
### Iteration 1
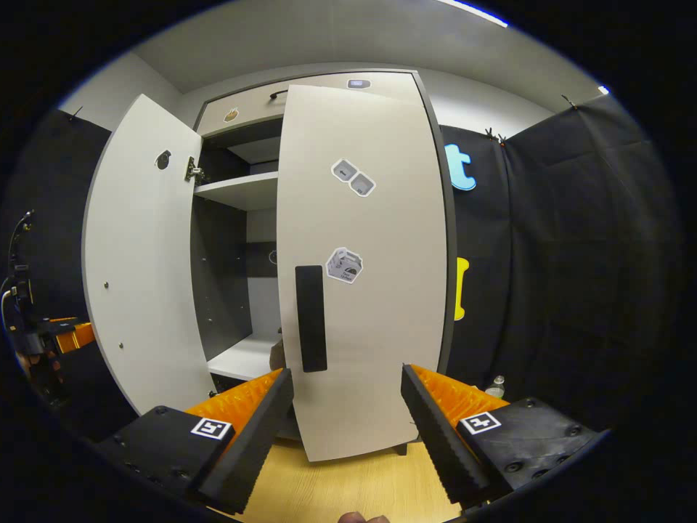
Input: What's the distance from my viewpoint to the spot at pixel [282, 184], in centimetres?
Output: 32.9
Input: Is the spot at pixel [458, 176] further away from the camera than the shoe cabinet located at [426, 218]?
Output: yes
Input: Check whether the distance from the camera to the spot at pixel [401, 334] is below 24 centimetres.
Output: no
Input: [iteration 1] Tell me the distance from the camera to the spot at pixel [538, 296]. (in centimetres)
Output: 79.7

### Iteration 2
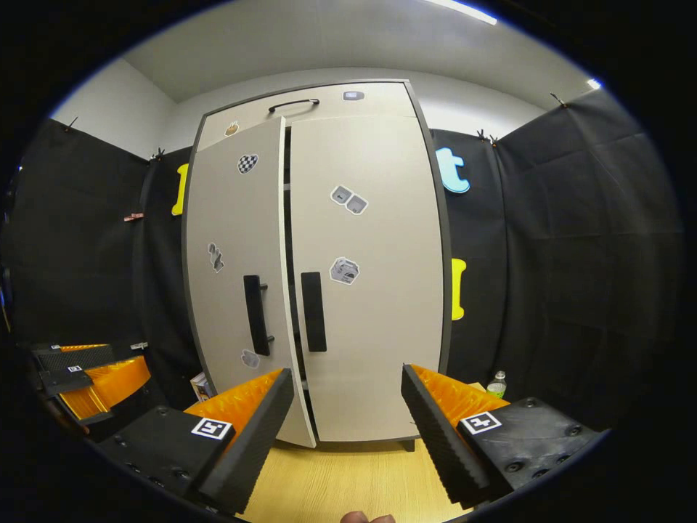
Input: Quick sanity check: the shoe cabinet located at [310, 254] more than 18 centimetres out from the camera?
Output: yes
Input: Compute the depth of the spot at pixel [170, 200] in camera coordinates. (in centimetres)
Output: 81.4
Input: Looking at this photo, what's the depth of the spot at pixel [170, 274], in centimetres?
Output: 79.6
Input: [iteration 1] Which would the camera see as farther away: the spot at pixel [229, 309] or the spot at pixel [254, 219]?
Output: spot at pixel [254, 219]
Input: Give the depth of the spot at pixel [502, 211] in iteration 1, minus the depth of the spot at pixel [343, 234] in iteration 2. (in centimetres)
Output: 62.9
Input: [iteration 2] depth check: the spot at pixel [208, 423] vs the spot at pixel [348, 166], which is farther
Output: spot at pixel [348, 166]
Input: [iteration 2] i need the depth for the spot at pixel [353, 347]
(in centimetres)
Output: 37.3
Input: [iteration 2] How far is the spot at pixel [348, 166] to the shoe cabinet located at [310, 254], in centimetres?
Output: 18.6
